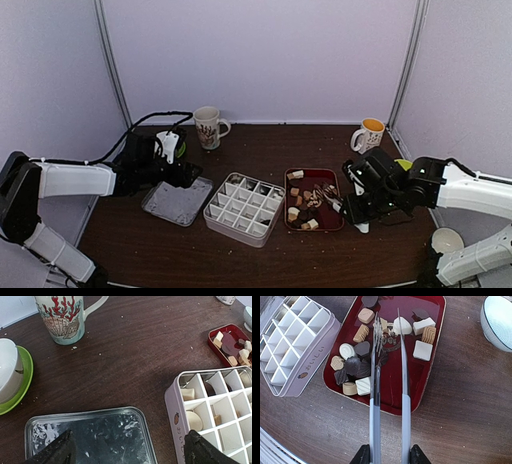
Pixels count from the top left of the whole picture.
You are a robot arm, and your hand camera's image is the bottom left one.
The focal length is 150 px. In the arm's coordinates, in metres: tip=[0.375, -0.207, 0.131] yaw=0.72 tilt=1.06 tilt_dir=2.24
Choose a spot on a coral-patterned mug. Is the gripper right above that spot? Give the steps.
Coral-patterned mug: at (61, 302)
Going straight down, the gripper lands at: (123, 447)
Offset right in the image ≈ -0.103 m
Offset up in the image ≈ 0.177 m
Image right, in the arm's axes = (cos(yaw), sin(yaw)) = (cos(0.72), sin(0.72)) = (0.752, 0.659)
Image up, in the arm's axes = (-sin(yaw), cos(yaw)) = (-0.659, 0.752)
Move = offset right · image right + offset up · image up = -0.103 · (0.752, 0.659) + 0.177 · (-0.659, 0.752) = (-0.194, 0.065) m
Target = tip + move = (0.375, -0.207) + (-0.194, 0.065) = (0.181, -0.142) m
Length of the move = √((-0.194)² + 0.065²) = 0.205 m
Lined up (within 0.02 m)? 0.205 ≥ 0.02, so no
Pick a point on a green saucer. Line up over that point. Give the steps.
Green saucer: at (27, 374)
Going straight down, the gripper lands at: (123, 447)
Offset right in the image ≈ -0.177 m
Offset up in the image ≈ 0.100 m
Image right, in the arm's axes = (cos(yaw), sin(yaw)) = (cos(0.72), sin(0.72)) = (0.752, 0.659)
Image up, in the arm's axes = (-sin(yaw), cos(yaw)) = (-0.659, 0.752)
Move = offset right · image right + offset up · image up = -0.177 · (0.752, 0.659) + 0.100 · (-0.659, 0.752) = (-0.199, -0.041) m
Target = tip + move = (0.375, -0.207) + (-0.199, -0.041) = (0.176, -0.248) m
Length of the move = √((-0.199)² + (-0.041)²) = 0.203 m
Already lined up (within 0.02 m)? 0.203 ≥ 0.02, so no
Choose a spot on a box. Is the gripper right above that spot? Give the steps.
Box: at (174, 407)
Going straight down, the gripper lands at: (123, 447)
Offset right in the image ≈ 0.072 m
Offset up in the image ≈ 0.055 m
Image right, in the arm's axes = (cos(yaw), sin(yaw)) = (cos(0.72), sin(0.72)) = (0.752, 0.659)
Image up, in the arm's axes = (-sin(yaw), cos(yaw)) = (-0.659, 0.752)
Move = offset right · image right + offset up · image up = 0.072 · (0.752, 0.659) + 0.055 · (-0.659, 0.752) = (0.018, 0.089) m
Target = tip + move = (0.375, -0.207) + (0.018, 0.089) = (0.393, -0.118) m
Length of the move = √(0.018² + 0.089²) = 0.091 m
Lined up (within 0.02 m)? 0.091 ≥ 0.02, so no
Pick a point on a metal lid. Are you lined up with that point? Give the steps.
Metal lid: at (94, 438)
Going straight down, the gripper lands at: (123, 447)
Offset right in the image ≈ -0.041 m
Offset up in the image ≈ 0.012 m
Image right, in the arm's axes = (cos(yaw), sin(yaw)) = (cos(0.72), sin(0.72)) = (0.752, 0.659)
Image up, in the arm's axes = (-sin(yaw), cos(yaw)) = (-0.659, 0.752)
Move = offset right · image right + offset up · image up = -0.041 · (0.752, 0.659) + 0.012 · (-0.659, 0.752) = (-0.039, -0.018) m
Target = tip + move = (0.375, -0.207) + (-0.039, -0.018) = (0.336, -0.225) m
Length of the move = √((-0.039)² + (-0.018)²) = 0.043 m
Lined up (within 0.02 m)? 0.043 ≥ 0.02, so no
